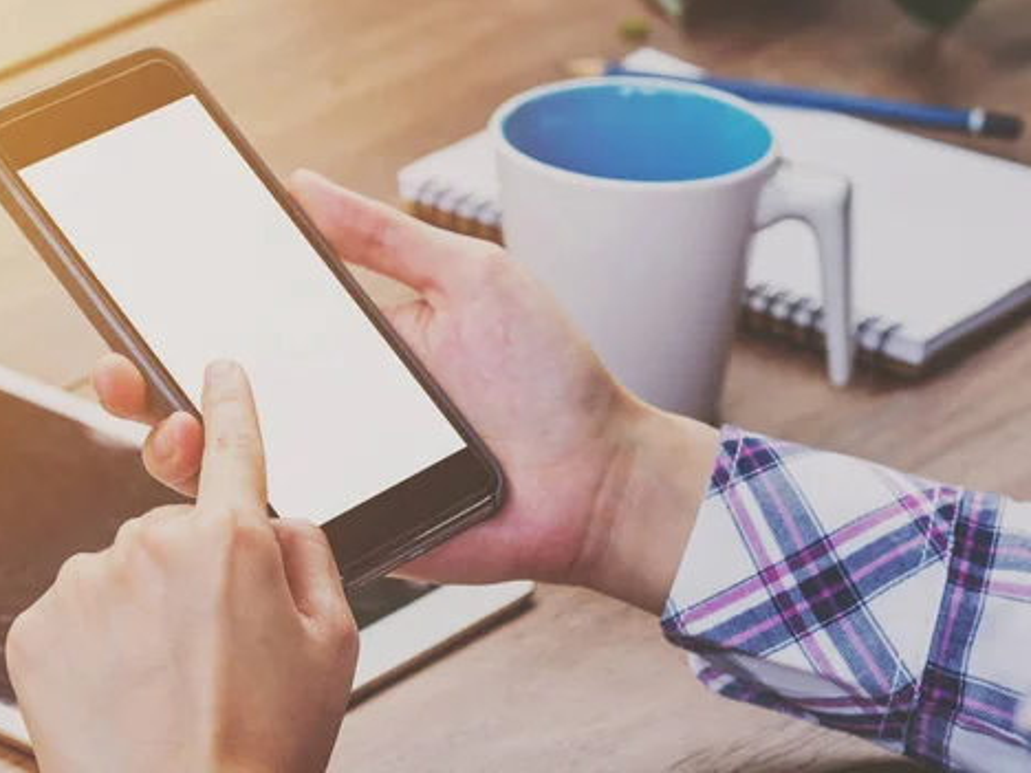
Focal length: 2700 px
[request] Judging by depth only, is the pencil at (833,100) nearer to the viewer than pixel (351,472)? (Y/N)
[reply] N.
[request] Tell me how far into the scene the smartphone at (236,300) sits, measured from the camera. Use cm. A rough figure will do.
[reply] I'd estimate 69 cm.
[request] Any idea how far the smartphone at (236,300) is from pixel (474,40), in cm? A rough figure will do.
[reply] Close to 34 cm.
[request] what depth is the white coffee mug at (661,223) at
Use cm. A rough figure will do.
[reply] It's about 73 cm away.
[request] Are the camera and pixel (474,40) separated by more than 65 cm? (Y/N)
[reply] Y.
